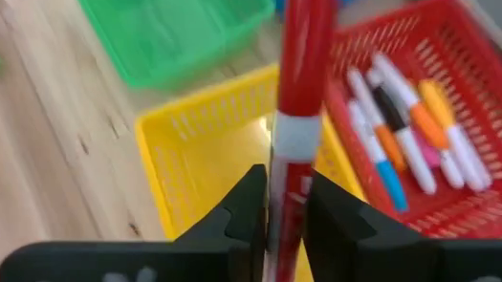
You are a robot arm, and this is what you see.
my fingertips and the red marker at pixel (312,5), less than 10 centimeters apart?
yes
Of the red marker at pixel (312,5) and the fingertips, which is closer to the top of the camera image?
the red marker at pixel (312,5)
